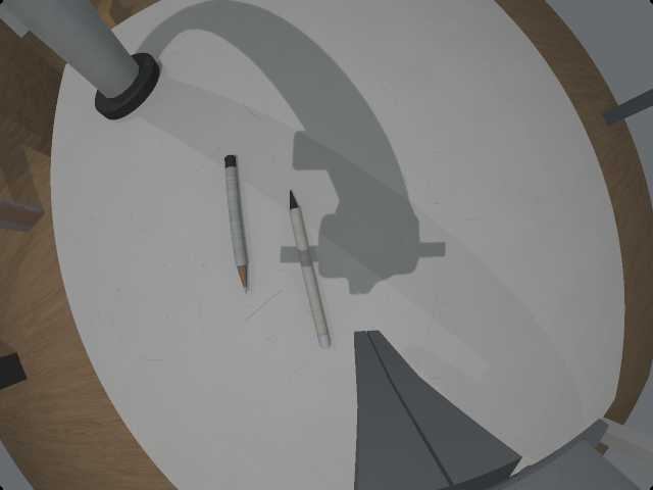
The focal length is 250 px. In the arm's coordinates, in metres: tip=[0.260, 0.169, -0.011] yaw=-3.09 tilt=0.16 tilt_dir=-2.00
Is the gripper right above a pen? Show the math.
Pen: pixel (308, 273)
Going straight down, the gripper lands at: (349, 315)
Offset right in the picture ≈ -0.033 m
Offset up in the picture ≈ 0.038 m
Picture right, in the arm's axes = (cos(yaw), sin(yaw)) = (cos(-3.09), sin(-3.09)) = (-0.999, -0.052)
Picture up, in the arm's axes = (-sin(yaw), cos(yaw)) = (0.052, -0.999)
Move = offset right · picture right + offset up · picture up = -0.033 · (-0.999, -0.052) + 0.038 · (0.052, -0.999) = (0.035, -0.036) m
Goal = tip + move = (0.260, 0.169) + (0.035, -0.036) = (0.295, 0.133) m
Length of the move = √(0.035² + (-0.036)²) = 0.050 m
Lined up (within 0.02 m)? 0.050 ≥ 0.02, so no
